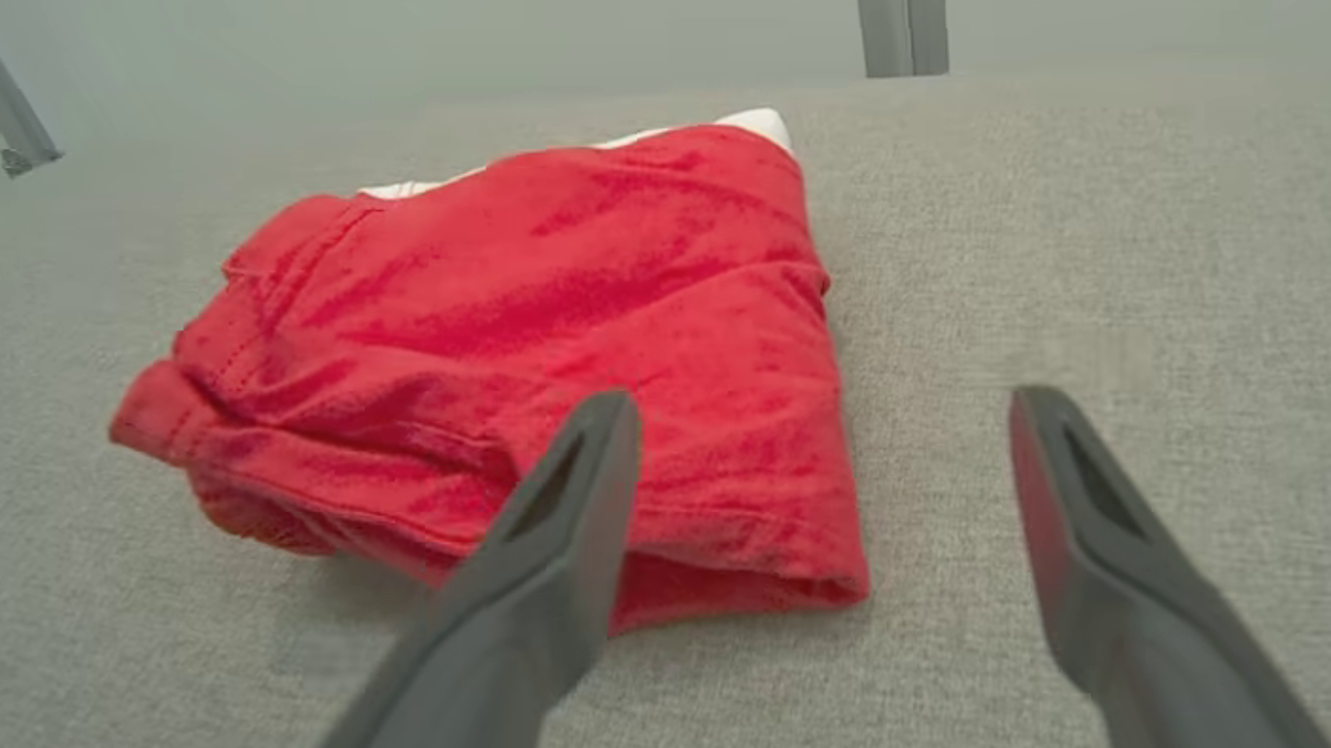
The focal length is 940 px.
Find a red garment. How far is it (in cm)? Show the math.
Location: (397, 348)
Endpoints: (145, 453), (833, 357)
Apparent size = √((833 - 145)² + (453 - 357)²) = 695 px
Actual size ≈ 15.2 cm
Depth = focal length · actual size / apparent size = 940 · 15.2 / 695 = 20.6 cm
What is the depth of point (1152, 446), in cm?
23.4
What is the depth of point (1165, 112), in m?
0.38
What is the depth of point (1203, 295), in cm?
27.6
